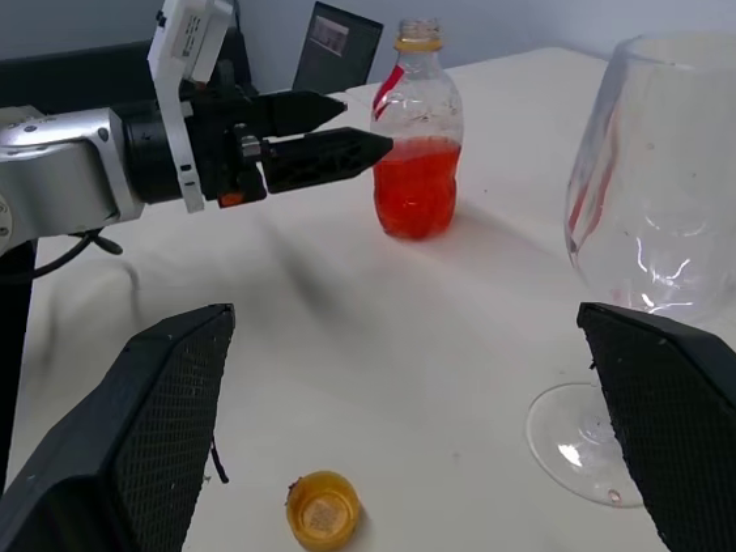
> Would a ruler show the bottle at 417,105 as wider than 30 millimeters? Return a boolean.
True
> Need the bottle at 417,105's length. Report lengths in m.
0.151 meters.
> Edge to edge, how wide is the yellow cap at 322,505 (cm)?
2.9 centimeters.
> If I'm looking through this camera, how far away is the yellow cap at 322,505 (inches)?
8.6 inches.
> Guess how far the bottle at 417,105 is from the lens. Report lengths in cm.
33.5 centimeters.
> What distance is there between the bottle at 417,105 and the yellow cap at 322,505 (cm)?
24.5 centimeters.
